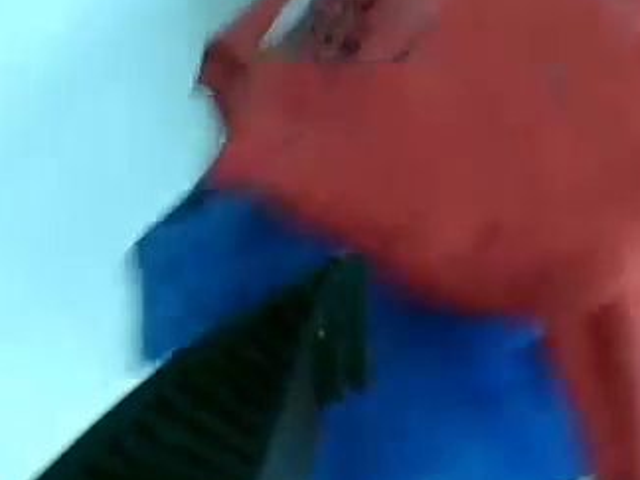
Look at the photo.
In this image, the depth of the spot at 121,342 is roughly 32.1 cm.
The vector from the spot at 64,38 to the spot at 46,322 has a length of 10.0 cm.
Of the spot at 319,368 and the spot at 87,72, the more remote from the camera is the spot at 87,72.
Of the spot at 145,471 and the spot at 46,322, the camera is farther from the spot at 46,322.
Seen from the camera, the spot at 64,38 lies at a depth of 32.2 cm.
